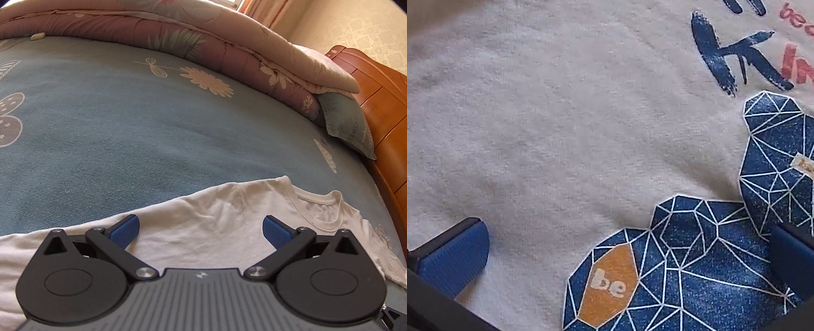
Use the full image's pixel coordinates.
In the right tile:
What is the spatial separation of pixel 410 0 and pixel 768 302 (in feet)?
0.660

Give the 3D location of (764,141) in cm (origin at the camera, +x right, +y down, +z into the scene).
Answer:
(5.9, -0.9, 16.0)

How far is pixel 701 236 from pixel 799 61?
3.48 inches

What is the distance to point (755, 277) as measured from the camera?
0.142m

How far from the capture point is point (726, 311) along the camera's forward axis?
138mm

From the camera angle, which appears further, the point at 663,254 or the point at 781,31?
the point at 781,31

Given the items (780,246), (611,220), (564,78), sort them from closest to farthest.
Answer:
(780,246) → (611,220) → (564,78)

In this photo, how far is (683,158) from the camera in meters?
0.159

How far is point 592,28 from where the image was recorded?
0.181 metres

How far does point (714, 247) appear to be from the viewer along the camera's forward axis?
147 mm

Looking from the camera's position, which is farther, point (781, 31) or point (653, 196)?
point (781, 31)

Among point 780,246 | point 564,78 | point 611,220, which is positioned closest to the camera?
point 780,246

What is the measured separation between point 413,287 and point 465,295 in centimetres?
6.9

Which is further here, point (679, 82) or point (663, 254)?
point (679, 82)

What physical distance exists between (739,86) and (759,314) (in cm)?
8.9

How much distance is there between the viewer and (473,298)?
5.58 inches

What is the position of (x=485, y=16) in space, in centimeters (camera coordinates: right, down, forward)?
(-5.8, -6.7, 18.6)

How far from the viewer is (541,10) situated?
7.33 inches

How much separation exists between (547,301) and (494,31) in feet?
0.381

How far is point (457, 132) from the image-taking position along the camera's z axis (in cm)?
16.4

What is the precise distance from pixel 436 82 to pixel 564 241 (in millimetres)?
88

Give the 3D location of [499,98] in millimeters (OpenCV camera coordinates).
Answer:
(-45, -26, 170)

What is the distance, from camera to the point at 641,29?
0.590 feet
